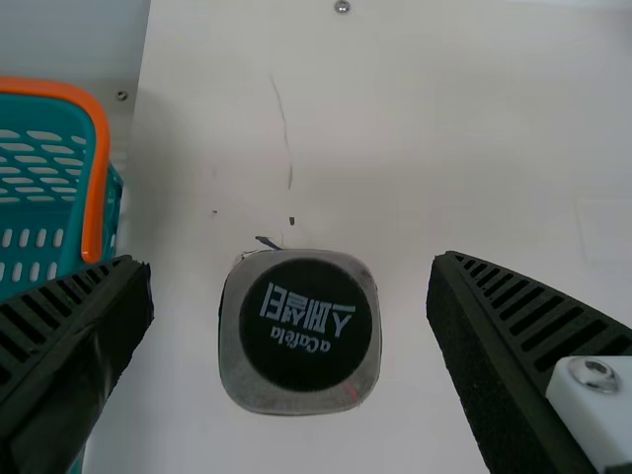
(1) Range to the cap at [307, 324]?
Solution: 11.0 centimetres
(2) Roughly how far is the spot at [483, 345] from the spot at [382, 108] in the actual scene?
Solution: 27.5 centimetres
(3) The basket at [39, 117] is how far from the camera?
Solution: 27.7 centimetres
